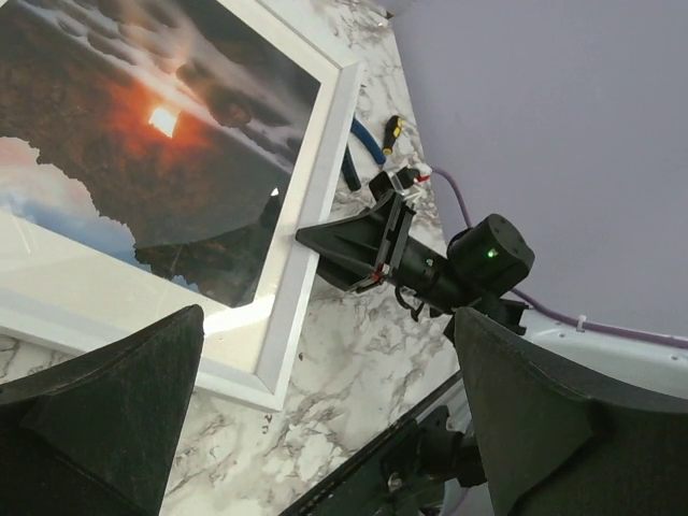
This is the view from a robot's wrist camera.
Tell me the depth offset from point (512, 362) to point (177, 284). In m, please. 0.240 m
How far away does point (44, 335) sit from the point where this was shot (m)? 0.264 m
What's the depth to point (619, 463) (m)? 0.060 m
please estimate depth for point (578, 337)
In m, please. 0.416 m
In terms of distance from the camera, by what margin does point (657, 44) exceed point (309, 229) (m)? 0.235 m
